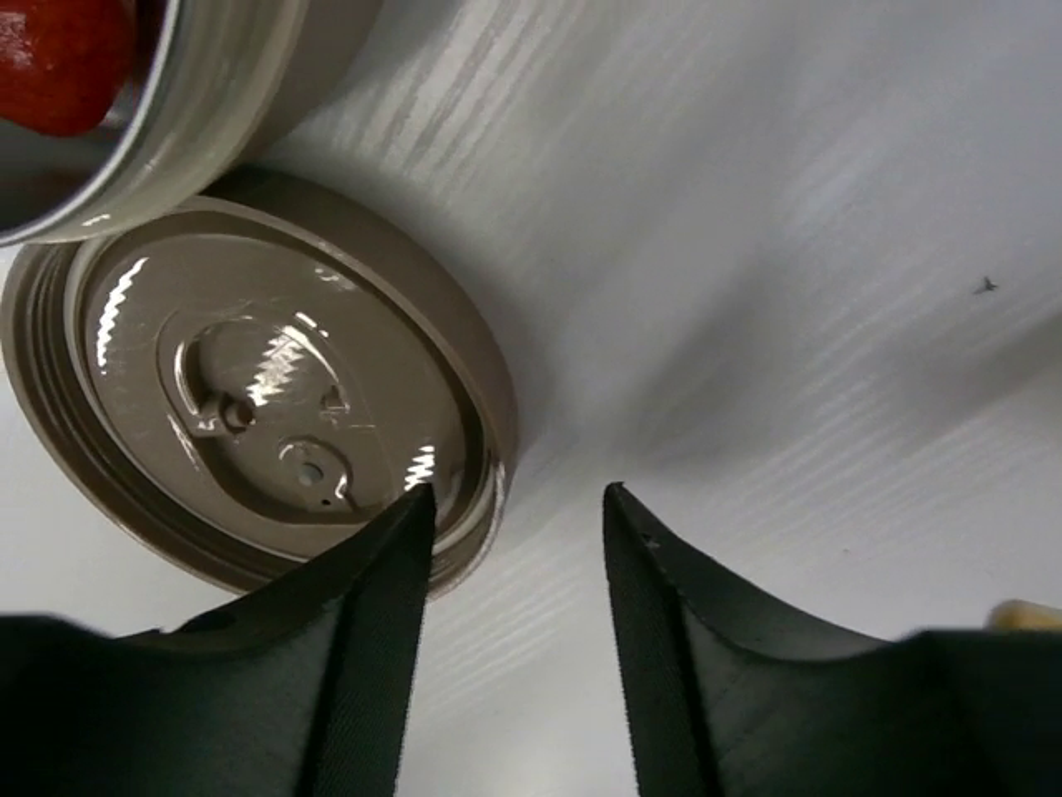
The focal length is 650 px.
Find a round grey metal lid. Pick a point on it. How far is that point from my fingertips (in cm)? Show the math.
Where the fingertips would meet: pixel (514, 492), depth: about 14.9 cm
Round grey metal lid: pixel (229, 369), depth: about 15.1 cm
Ahead = object depth - fingertip depth = 15.1 - 14.9 = 0.2 cm
Right of the fingertips: about -6.7 cm
Down from the fingertips: about -2.8 cm
Distance = sqrt(ahead^2 + right^2 + down^2) = sqrt(0.2^2 + (-6.7)^2 + (-2.8)^2) = 7.3 cm
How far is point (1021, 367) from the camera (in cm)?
12.1
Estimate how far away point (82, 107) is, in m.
0.098
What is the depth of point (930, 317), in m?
0.119
